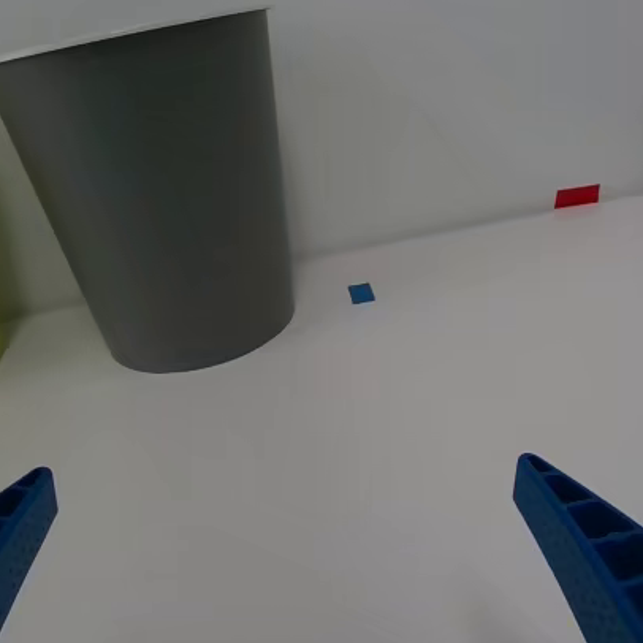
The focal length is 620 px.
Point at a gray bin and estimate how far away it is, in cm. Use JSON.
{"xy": [165, 187], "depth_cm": 38.8}
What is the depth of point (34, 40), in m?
0.52
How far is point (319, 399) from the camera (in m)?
0.39
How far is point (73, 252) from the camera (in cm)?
43.3
